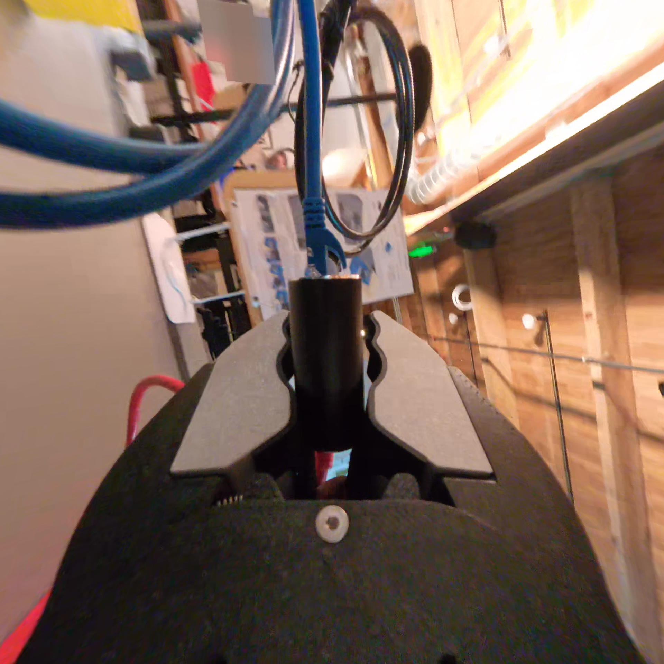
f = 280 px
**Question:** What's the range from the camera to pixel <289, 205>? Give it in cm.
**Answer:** 61.1

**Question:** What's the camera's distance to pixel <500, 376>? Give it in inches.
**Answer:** 133.6

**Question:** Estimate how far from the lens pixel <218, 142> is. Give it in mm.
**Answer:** 74

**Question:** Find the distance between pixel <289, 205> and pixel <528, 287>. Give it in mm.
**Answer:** 3166

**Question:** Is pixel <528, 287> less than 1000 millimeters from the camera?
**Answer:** no

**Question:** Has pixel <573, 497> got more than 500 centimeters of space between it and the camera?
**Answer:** no

